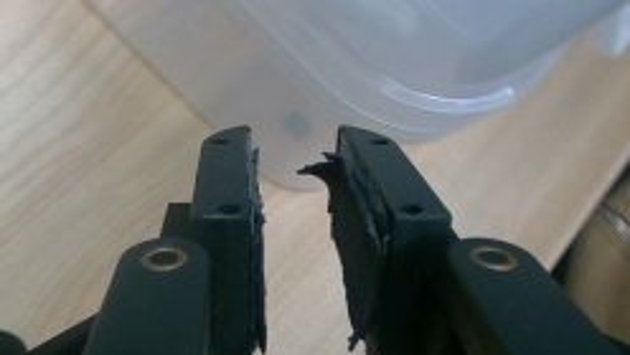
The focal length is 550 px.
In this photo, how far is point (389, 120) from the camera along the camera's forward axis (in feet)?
0.487

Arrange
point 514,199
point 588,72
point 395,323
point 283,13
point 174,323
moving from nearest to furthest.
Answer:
1. point 174,323
2. point 395,323
3. point 283,13
4. point 514,199
5. point 588,72

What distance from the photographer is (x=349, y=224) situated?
10.2 cm

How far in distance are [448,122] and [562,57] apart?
0.172m

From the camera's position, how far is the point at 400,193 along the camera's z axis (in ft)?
0.295

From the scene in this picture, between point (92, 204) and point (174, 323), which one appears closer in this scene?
point (174, 323)

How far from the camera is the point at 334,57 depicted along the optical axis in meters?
0.141

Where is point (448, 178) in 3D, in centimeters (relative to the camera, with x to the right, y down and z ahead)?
(6.0, 0.1, 26.2)

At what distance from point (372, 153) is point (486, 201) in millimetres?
176

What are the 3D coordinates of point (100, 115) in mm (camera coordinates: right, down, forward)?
(-89, -26, 220)

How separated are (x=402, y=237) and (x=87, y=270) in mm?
160

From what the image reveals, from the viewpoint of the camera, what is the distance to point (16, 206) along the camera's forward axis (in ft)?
0.665

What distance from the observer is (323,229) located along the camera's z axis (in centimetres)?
23.8

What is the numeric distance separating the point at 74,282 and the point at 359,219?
5.92 inches

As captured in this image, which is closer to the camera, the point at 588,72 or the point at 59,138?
the point at 59,138

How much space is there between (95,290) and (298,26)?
0.132 metres

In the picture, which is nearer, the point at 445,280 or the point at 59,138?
the point at 445,280

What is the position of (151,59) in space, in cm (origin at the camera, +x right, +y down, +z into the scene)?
(-6.9, -5.0, 22.7)

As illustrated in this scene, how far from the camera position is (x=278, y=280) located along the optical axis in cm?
22.7

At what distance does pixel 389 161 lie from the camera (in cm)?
10.1

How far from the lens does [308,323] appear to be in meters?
0.227

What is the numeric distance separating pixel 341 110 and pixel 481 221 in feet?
0.460

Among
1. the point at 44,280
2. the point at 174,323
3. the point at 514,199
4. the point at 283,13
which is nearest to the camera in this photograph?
the point at 174,323
